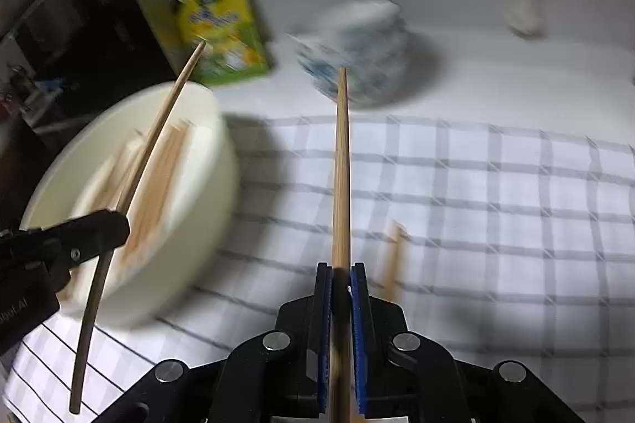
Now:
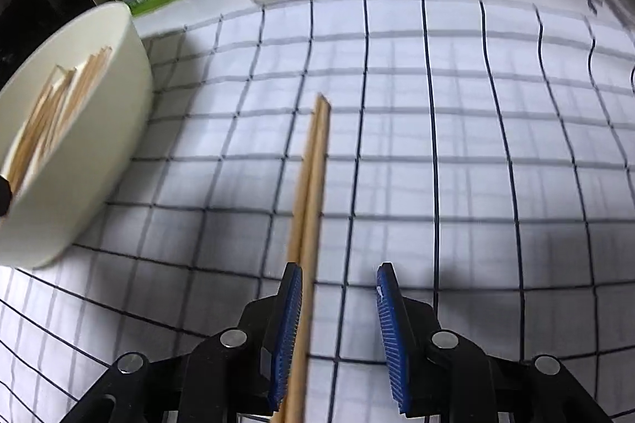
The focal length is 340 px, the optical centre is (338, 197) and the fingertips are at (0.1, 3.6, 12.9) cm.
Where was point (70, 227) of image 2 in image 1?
[155, 297]
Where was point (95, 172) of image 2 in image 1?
[184, 252]
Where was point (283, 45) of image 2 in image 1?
[362, 162]
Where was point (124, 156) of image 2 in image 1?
[210, 244]
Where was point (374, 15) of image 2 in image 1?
[446, 143]
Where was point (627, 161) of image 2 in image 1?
out of view
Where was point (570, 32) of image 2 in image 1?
[618, 168]
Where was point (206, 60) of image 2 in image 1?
[287, 162]
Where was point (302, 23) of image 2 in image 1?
[379, 142]
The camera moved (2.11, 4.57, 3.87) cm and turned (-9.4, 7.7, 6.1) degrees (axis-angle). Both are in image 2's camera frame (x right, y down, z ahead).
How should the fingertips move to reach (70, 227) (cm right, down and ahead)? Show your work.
In image 1: (155, 297)
Lens distortion: too large to triangulate
Estimated depth ≈ 19.3 cm
Right of the camera ≈ -19.8 cm
Down from the camera ≈ 2.2 cm
Offset = (right, down, depth) − fingertips = (-19.8, 2.2, 19.3) − (0.1, 3.6, 12.9) = (-19.9, -1.4, 6.4) cm
Is that point where the fingertips would close? no
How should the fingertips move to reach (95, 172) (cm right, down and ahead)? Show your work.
In image 1: (184, 252)
Lens distortion: too large to triangulate
Estimated depth ≈ 19.6 cm
Right of the camera ≈ -17.3 cm
Down from the camera ≈ -1.8 cm
Offset = (right, down, depth) − fingertips = (-17.3, -1.8, 19.6) − (0.1, 3.6, 12.9) = (-17.4, -5.4, 6.7) cm
Is that point where the fingertips would close? no
